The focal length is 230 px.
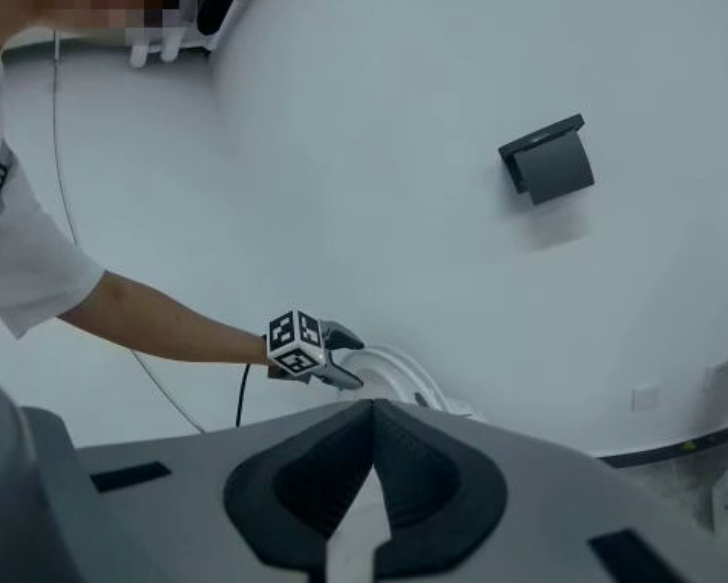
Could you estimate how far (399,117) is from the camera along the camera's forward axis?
0.555 metres

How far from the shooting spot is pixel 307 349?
12.77 inches

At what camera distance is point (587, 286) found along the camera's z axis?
427 mm

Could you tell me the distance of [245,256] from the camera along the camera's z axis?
1039mm

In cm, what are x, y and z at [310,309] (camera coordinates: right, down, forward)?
(-26.4, 8.7, 112.5)

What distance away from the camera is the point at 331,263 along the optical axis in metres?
0.924

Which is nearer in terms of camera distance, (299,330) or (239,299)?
(299,330)

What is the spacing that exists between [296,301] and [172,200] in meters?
0.766

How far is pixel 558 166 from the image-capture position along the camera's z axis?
32.0cm

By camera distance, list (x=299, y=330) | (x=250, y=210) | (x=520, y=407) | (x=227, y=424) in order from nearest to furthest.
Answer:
(x=299, y=330) < (x=520, y=407) < (x=227, y=424) < (x=250, y=210)

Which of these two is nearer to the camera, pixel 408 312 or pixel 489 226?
pixel 489 226

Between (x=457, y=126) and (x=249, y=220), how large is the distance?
102.7 cm

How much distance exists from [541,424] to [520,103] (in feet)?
3.114

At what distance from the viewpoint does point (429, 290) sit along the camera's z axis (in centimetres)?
70.3

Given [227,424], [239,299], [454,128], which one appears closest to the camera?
[454,128]

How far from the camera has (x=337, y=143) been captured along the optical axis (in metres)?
0.701

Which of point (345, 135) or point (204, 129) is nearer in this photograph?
point (345, 135)

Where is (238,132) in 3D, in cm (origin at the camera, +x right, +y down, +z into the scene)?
(-68.7, -85.1, 101.7)

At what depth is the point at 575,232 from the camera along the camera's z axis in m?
0.410

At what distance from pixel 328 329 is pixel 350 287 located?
0.500 metres

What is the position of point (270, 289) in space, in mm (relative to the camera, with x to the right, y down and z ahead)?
(-459, -10, 1095)

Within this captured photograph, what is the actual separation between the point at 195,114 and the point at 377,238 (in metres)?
1.320

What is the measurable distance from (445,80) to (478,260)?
0.487m
